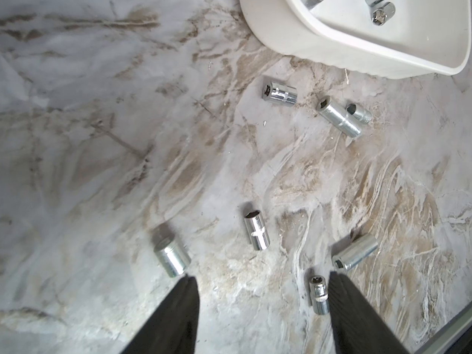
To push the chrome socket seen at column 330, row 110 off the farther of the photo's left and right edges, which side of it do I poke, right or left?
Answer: Right
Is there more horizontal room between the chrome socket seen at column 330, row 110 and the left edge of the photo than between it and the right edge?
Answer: Yes
